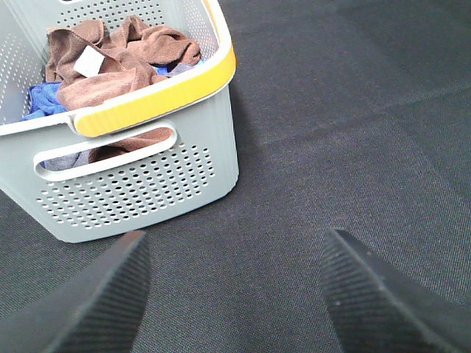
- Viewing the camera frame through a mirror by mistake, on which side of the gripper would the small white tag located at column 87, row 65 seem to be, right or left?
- Right.
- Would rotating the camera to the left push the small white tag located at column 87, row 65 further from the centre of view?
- No.
